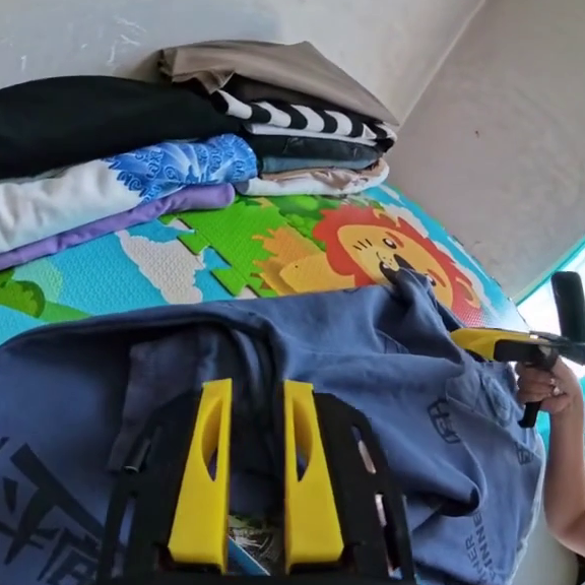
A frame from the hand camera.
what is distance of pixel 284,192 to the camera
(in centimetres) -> Close to 65.0cm.
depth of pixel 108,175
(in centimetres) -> 32.8cm or so.
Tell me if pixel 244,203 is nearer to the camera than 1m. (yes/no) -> yes
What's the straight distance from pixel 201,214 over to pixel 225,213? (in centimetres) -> 4.7cm
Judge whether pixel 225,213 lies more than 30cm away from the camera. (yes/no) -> yes
